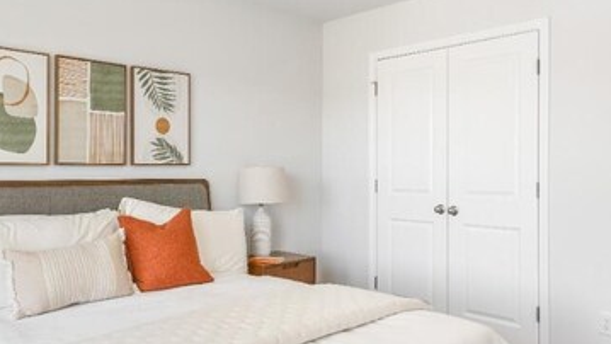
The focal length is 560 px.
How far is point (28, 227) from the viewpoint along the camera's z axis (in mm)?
2575

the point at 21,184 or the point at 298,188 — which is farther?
the point at 298,188

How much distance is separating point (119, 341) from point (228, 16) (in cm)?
270

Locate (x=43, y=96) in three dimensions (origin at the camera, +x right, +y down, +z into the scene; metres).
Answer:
(-1.43, -0.41, 2.99)

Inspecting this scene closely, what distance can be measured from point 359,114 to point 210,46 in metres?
1.30

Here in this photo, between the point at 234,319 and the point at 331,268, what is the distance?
8.46 feet

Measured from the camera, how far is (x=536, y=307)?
3427mm

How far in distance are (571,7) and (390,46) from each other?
130cm

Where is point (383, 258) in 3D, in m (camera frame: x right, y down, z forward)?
(0.59, 0.65, 4.24)

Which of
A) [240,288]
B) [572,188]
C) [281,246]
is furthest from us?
[281,246]

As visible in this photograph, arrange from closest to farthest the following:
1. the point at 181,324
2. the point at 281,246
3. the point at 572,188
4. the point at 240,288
the point at 181,324 < the point at 240,288 < the point at 572,188 < the point at 281,246

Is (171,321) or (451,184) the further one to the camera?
(451,184)

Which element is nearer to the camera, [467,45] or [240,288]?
[240,288]

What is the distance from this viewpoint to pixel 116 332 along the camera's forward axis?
1.93 metres

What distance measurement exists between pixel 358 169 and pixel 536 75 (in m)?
1.53

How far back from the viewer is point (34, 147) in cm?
297

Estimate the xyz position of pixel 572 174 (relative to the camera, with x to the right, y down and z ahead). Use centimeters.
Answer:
(156, 1, 327)

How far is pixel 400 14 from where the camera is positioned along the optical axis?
162 inches

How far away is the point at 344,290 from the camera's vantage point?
2583 millimetres

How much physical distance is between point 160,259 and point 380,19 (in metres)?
2.54

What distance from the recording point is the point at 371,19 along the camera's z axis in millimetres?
4300

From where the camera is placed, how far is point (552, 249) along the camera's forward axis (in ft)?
11.0

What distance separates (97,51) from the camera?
127 inches
